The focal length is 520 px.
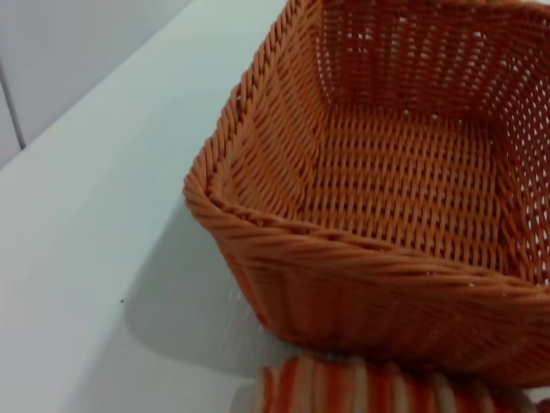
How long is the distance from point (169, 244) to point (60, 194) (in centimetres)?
8.3

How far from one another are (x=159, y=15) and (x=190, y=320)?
0.345 meters

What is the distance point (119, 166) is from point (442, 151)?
0.740 ft

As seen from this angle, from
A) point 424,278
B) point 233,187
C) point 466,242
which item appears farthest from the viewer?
point 466,242

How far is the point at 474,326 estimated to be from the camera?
7.63 inches

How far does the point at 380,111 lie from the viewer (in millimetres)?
408

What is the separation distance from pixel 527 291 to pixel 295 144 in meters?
0.181

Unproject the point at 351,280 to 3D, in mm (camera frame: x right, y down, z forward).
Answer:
(30, 26, 189)

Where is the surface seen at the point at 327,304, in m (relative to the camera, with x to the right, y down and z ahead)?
(0.024, 0.038, 0.210)

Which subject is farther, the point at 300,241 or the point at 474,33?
the point at 474,33

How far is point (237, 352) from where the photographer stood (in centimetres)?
25.6

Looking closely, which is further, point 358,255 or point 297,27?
point 297,27

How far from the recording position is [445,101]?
1.319 feet

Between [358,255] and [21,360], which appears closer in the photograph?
[358,255]

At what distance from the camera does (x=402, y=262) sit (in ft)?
0.580

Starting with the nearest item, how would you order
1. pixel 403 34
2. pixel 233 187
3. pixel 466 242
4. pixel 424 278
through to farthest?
pixel 424 278
pixel 233 187
pixel 466 242
pixel 403 34

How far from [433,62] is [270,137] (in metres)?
0.173

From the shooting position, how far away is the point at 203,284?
28.6 cm

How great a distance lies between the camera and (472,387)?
0.727 feet

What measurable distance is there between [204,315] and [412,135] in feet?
0.691

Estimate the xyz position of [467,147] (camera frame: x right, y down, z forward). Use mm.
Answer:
(142, -44, 378)

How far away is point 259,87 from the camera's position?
0.275 meters

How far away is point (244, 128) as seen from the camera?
250 mm
